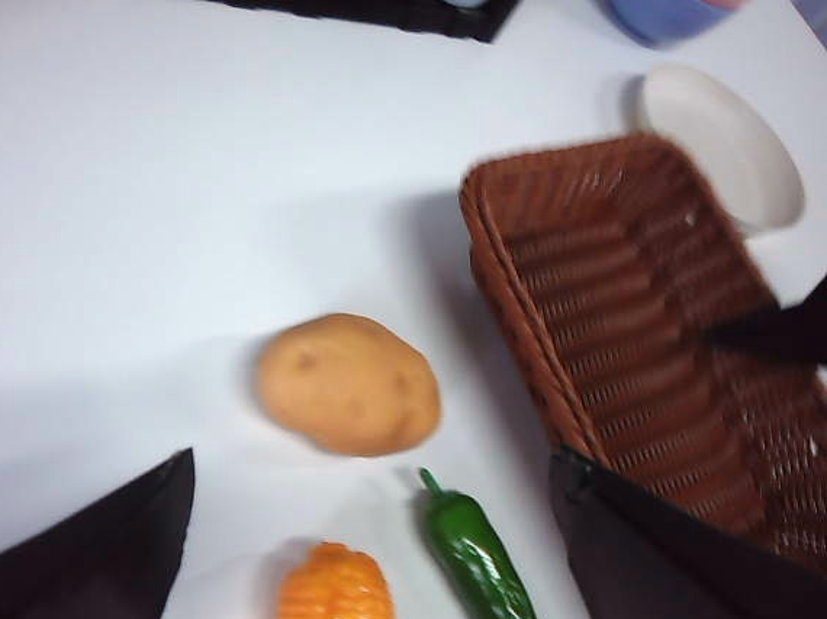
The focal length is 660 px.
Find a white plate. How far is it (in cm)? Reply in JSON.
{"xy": [718, 141], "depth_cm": 65.0}
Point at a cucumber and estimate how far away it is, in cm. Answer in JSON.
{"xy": [486, 576], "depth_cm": 30.9}
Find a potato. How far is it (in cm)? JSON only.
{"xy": [350, 384], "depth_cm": 29.6}
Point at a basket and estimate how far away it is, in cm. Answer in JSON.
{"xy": [624, 309], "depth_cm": 43.8}
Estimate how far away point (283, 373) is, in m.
0.296
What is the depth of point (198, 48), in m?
0.434
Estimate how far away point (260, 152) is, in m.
0.415
